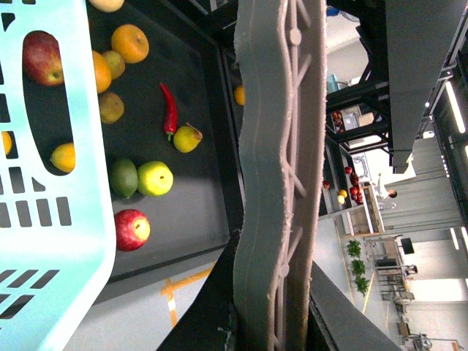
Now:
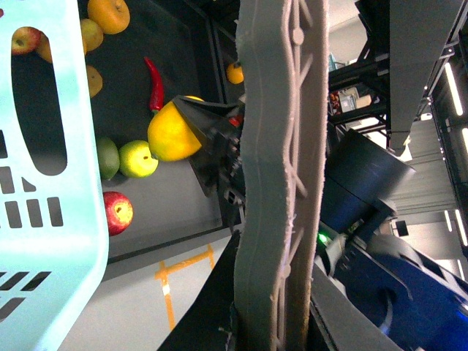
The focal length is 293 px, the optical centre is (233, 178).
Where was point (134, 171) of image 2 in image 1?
[151, 190]
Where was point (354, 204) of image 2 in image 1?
moved
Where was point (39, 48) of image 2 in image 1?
hidden
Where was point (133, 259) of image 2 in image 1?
[149, 274]
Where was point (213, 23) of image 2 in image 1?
[223, 49]
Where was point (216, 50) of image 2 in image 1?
[226, 75]
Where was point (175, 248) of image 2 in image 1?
[188, 263]
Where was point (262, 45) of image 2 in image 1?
on the gripper
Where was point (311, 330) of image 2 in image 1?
on the gripper
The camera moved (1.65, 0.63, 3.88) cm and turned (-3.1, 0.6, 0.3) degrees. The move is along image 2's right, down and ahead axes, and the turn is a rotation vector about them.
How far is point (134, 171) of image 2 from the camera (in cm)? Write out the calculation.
Same point in image 1: (151, 190)
Lens distortion: small
Corrected for the turn = (151, 190) rotated by (3.1, -0.6, -0.3) degrees = (148, 175)
Shift in x = 148 - 134 = 14 px
Pixels from centre = 148 - 233 = -85 px
Depth = (focal length * move right - pixels from centre * move ahead) / shift = (293 * 1.65 - (-85) * 3.88) / 14 = (483.45 - (-329.8)) / 14 = 813.25 / 14 = 58.1 cm
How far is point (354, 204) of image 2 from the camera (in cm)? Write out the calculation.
Same point in image 1: it moved, so can't triangulate
Depth by eye ~ 20.6 cm
